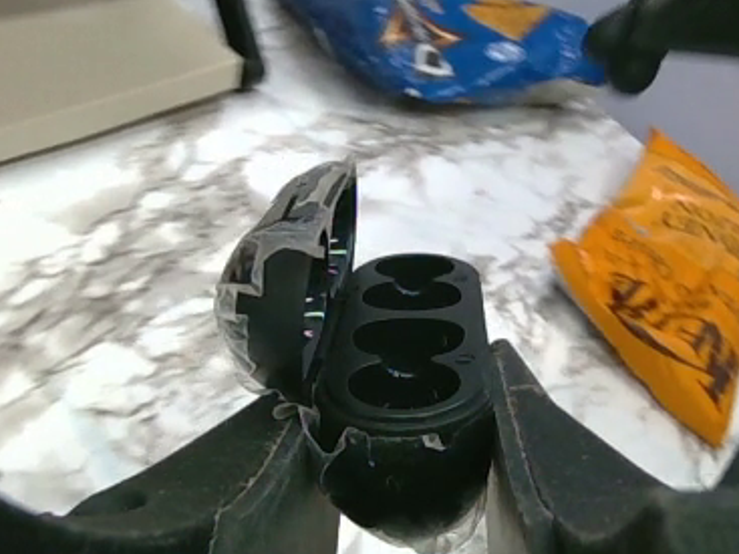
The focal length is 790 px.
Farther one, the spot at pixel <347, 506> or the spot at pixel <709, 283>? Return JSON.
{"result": "spot at pixel <709, 283>"}
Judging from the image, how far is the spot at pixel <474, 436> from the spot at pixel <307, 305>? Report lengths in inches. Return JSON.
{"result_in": 1.0}
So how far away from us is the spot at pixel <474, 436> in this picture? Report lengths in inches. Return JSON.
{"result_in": 3.9}
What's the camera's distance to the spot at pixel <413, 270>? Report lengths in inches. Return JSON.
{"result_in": 5.6}
